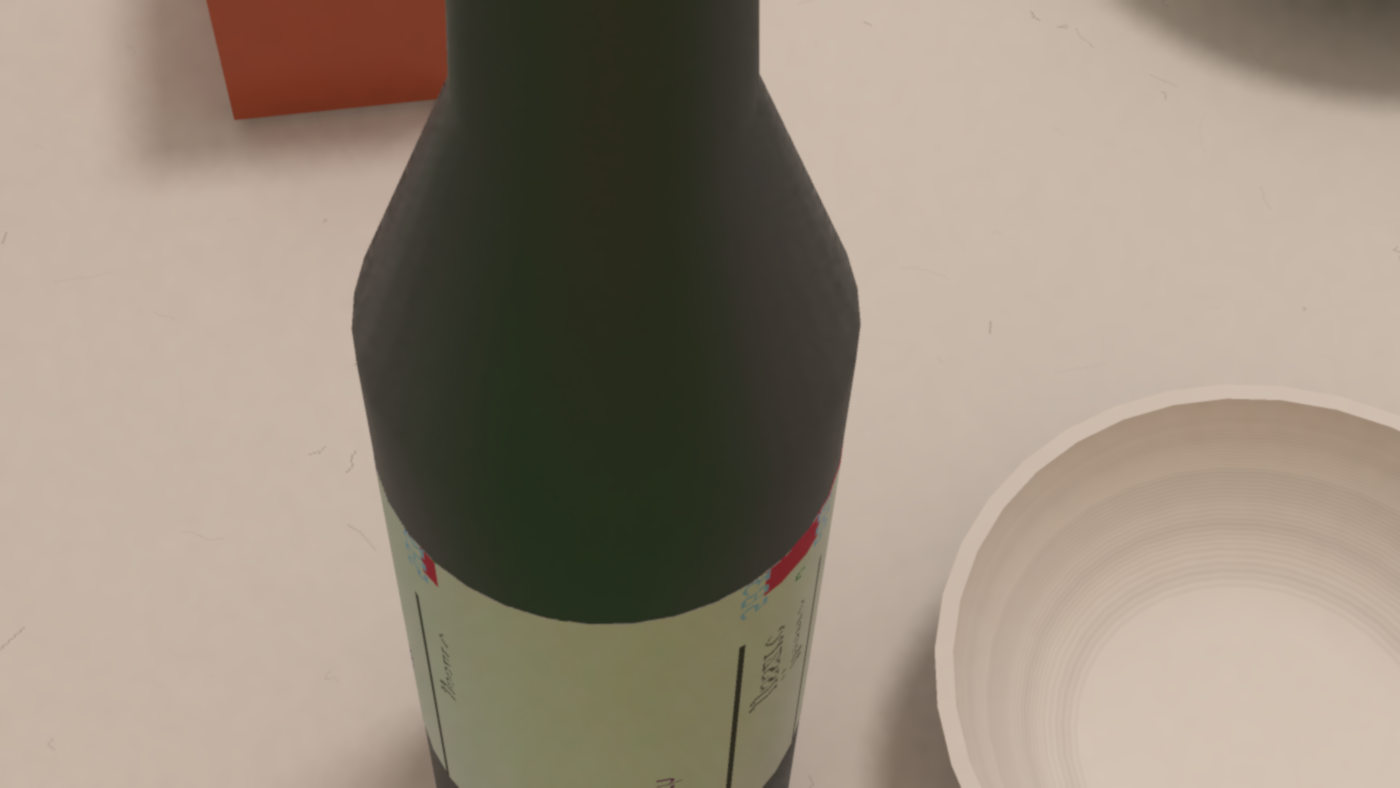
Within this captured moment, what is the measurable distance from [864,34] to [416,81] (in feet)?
0.317

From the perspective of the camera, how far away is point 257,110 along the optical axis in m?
0.445

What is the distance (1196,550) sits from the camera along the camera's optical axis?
39.1 centimetres

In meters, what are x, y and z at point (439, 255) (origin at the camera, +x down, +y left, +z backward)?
(-0.015, 0.027, -0.228)

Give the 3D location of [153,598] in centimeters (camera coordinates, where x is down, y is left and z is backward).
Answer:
(3.7, 9.8, -38.8)

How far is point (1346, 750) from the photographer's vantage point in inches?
14.72

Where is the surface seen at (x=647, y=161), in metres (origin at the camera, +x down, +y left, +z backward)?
(-0.022, 0.005, -0.210)

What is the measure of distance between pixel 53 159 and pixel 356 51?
0.066m

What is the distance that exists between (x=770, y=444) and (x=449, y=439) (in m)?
0.036

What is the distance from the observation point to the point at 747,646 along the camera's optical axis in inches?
10.94

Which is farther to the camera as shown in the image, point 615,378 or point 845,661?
point 845,661

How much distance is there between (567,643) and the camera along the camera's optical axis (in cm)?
26.4

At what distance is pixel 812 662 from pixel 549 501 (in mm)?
155

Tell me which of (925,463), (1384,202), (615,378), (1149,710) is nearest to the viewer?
(615,378)

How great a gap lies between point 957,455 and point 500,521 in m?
0.180

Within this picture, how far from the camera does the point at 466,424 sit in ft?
0.775

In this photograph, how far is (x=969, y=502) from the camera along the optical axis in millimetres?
403

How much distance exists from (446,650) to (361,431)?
0.131 metres

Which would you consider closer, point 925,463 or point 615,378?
point 615,378

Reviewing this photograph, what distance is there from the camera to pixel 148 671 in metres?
0.380

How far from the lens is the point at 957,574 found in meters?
0.363

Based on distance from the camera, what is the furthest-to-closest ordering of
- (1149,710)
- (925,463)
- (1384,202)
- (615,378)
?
(1384,202)
(925,463)
(1149,710)
(615,378)

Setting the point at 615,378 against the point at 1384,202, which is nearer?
the point at 615,378
